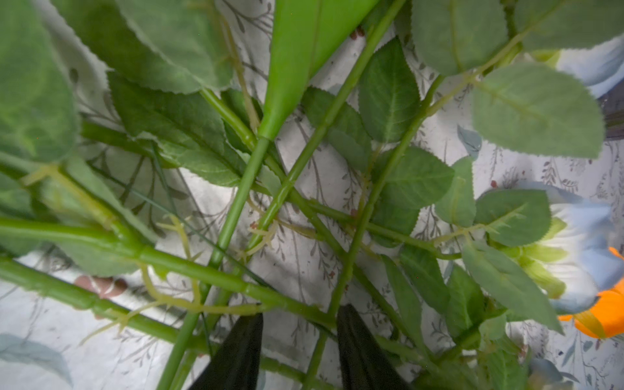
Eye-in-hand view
What's the distance from my viewpoint to pixel (x=541, y=82) (inches)? Roughly is fine. 4
What's the distance from my viewpoint to pixel (x=560, y=120) (inches)? Roughly is fine. 4
What's the distance from my viewpoint to pixel (x=256, y=254) (inches)? Roughly is fine. 4
